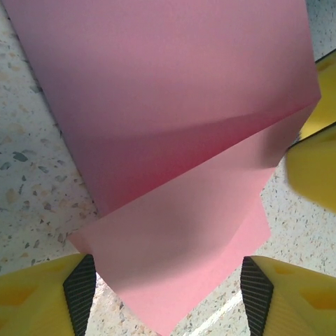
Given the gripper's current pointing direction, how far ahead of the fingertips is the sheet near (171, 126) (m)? 0.040 m
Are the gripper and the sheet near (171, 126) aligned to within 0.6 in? no
